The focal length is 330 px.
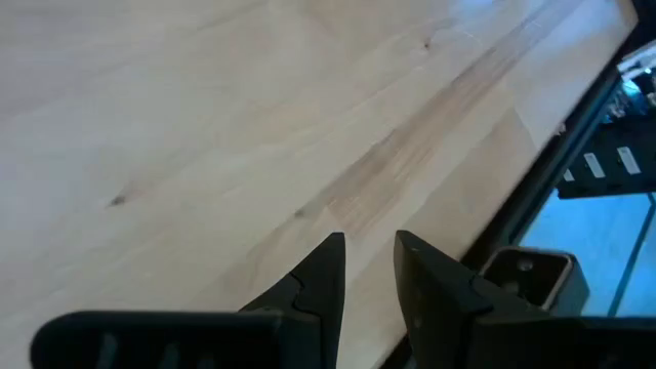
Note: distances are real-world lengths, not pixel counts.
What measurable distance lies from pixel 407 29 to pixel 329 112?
0.087 metres

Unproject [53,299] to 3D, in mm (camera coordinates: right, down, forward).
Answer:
(-96, 38, 114)

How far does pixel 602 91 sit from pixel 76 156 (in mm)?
436

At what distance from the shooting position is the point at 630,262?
2.446 meters

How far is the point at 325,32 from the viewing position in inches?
7.18

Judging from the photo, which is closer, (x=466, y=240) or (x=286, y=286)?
(x=286, y=286)

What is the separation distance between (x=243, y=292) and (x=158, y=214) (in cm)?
4.9

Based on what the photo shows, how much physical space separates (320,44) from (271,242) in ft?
0.357

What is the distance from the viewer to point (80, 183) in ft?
0.398

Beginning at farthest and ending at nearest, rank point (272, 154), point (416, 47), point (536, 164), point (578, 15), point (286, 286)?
point (578, 15)
point (536, 164)
point (416, 47)
point (272, 154)
point (286, 286)

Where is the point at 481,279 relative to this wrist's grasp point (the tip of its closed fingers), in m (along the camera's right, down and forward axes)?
(0.022, 0.000, -0.039)

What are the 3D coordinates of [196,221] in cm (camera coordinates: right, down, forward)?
(-5.7, 1.4, 14.0)

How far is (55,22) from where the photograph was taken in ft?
0.406

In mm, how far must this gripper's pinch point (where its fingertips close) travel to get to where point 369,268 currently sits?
75

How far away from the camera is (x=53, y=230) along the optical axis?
0.116 meters

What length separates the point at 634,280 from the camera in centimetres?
241.6

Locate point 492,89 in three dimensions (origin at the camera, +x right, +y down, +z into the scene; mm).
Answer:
(123, -75, 250)

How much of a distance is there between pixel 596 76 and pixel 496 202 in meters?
0.219

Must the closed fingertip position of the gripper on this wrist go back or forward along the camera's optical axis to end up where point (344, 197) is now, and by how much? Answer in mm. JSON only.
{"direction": "forward", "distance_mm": 67}

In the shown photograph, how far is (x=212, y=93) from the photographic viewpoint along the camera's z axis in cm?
14.9

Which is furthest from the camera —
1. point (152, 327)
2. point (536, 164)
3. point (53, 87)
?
point (536, 164)

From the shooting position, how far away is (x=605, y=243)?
2.283 m

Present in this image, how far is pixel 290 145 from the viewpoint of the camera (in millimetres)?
165

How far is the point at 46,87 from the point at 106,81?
0.062 feet

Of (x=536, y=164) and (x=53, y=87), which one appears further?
(x=536, y=164)

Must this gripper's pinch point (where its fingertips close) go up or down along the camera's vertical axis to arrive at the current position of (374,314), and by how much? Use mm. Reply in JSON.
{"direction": "down", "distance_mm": 49}

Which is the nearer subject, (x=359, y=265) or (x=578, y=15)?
(x=359, y=265)
